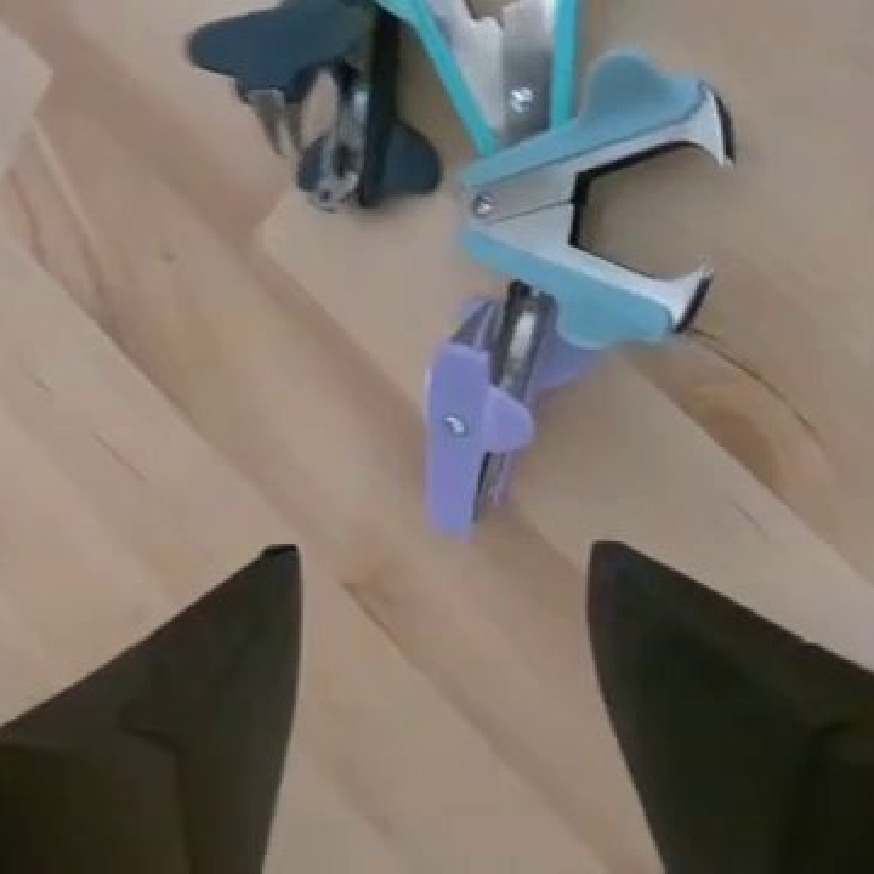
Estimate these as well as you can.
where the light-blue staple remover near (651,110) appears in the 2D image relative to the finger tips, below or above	above
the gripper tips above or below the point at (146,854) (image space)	above
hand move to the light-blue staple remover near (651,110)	right 3.7 cm; up 6.2 cm; forward 5.3 cm
